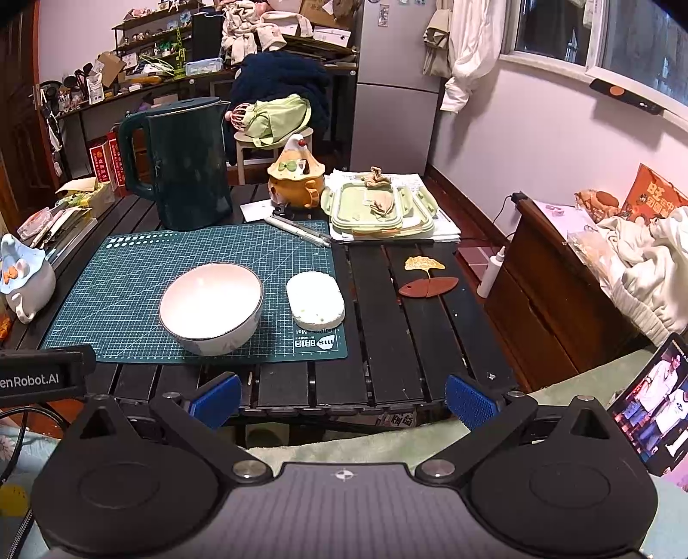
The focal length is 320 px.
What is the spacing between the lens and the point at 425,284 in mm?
442

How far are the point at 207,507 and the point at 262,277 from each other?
0.410m

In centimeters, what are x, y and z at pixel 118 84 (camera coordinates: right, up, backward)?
(-145.3, 139.8, -129.6)

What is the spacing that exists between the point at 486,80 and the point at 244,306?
1.769 metres

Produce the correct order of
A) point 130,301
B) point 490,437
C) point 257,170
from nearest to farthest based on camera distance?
1. point 490,437
2. point 130,301
3. point 257,170

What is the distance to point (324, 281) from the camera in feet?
1.358

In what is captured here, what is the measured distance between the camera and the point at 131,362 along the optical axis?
0.313m

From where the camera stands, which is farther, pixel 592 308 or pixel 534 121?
pixel 534 121

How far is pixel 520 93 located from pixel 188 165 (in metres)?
1.460

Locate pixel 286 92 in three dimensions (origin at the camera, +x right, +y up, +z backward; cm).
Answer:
(-26.0, 92.8, -118.2)

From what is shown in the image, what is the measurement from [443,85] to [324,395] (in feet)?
6.709

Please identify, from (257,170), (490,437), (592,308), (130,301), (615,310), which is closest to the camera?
(490,437)

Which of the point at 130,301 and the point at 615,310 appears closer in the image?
the point at 130,301

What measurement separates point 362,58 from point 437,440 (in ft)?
6.303

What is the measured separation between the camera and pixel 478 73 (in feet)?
3.984

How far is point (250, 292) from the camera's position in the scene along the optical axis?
0.328 m

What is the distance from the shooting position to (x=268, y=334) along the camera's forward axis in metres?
0.364

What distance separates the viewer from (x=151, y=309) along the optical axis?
37.6 centimetres

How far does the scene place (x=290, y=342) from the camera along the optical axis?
358 mm

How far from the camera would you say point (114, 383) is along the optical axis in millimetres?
293

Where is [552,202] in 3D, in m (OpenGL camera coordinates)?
(0.863, 0.416, -1.086)

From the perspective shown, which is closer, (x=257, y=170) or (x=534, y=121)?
(x=534, y=121)

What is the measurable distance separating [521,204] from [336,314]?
68.9 centimetres
